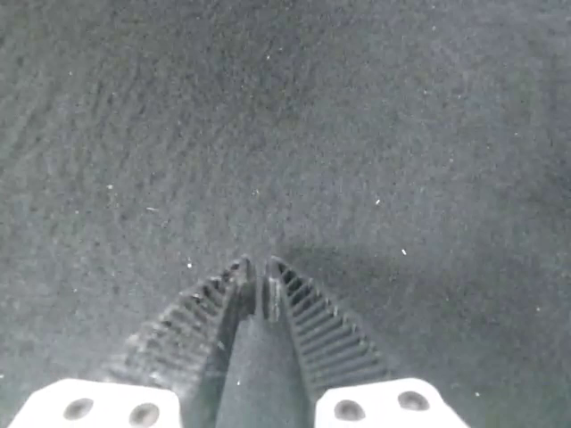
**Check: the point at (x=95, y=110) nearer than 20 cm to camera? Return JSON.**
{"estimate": true}

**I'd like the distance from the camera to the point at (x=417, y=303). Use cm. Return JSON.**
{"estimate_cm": 13.9}

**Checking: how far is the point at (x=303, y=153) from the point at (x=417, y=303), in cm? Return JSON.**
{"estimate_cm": 6.6}

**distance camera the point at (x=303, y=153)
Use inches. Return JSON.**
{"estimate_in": 5.6}

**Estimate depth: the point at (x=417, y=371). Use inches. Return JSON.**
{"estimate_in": 5.4}

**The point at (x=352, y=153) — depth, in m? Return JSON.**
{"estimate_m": 0.143}

